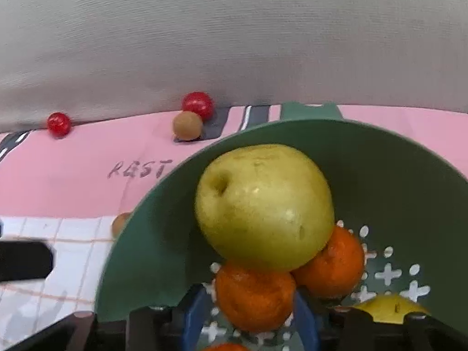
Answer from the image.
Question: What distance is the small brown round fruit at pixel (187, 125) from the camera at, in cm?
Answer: 28.9 cm

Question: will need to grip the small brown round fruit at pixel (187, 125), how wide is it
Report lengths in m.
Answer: 0.027 m

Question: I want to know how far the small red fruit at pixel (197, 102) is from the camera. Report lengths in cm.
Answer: 30.7 cm

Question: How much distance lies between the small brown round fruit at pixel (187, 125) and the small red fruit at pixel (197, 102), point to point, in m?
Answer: 0.032 m

